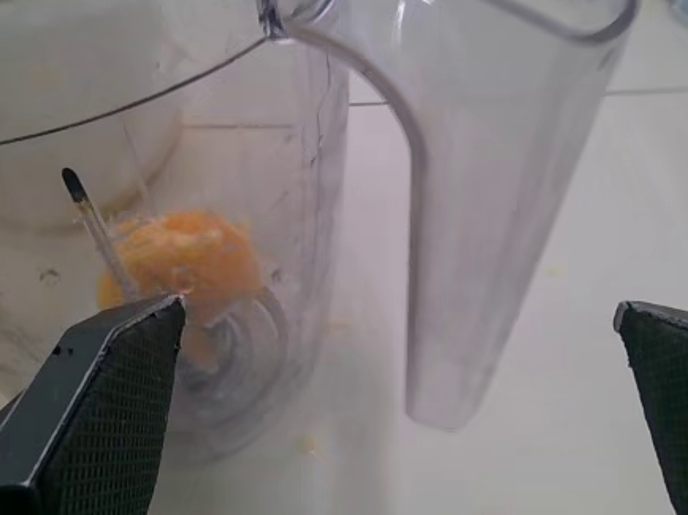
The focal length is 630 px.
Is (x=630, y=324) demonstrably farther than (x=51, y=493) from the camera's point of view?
Yes

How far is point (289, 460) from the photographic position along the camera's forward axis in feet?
0.685

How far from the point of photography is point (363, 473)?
0.206 m

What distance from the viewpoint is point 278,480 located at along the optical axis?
0.670ft

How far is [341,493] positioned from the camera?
202 mm

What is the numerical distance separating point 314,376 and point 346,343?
17mm

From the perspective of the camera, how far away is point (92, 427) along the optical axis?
65 millimetres

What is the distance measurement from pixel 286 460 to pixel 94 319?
0.464 ft

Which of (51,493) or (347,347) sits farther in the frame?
(347,347)

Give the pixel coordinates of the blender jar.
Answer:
[124, 146]

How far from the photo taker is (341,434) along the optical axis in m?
0.215

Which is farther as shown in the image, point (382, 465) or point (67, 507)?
point (382, 465)

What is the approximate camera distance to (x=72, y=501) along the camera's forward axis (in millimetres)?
60

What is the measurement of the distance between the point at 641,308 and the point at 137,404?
75 millimetres

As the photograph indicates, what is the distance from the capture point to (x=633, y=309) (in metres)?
0.099

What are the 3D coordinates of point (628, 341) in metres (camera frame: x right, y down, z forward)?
(0.045, 0.013, 0.101)

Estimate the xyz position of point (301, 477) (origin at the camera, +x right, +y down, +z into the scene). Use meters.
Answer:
(-0.014, 0.073, 0.205)
